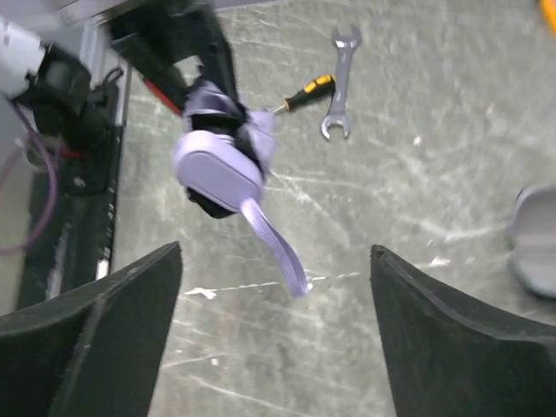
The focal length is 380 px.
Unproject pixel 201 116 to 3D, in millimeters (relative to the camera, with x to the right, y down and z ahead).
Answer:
(-47, -56, 231)

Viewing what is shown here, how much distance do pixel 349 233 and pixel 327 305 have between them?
98mm

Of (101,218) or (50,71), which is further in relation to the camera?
(101,218)

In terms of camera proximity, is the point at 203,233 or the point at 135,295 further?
the point at 203,233

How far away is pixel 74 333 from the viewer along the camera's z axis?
0.253 feet

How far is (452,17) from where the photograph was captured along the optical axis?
623mm

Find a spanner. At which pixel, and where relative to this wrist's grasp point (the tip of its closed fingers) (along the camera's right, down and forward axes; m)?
(338, 82), offset (0.096, -0.216, 0.437)

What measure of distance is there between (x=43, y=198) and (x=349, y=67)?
0.504 metres

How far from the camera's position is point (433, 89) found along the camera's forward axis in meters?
0.569

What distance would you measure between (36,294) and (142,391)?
18.60 inches

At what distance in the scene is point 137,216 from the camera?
52.9 centimetres

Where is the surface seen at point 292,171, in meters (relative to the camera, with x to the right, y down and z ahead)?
(0.020, -0.052, 0.534)

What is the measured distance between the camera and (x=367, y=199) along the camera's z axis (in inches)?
19.96

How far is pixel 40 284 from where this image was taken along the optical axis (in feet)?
1.630

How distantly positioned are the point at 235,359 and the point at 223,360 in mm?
14

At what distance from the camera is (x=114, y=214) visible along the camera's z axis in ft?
1.755

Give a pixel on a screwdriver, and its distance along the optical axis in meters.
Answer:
(304, 91), 0.567 meters

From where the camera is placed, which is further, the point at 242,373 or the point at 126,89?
the point at 126,89

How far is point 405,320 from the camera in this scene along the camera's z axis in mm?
102
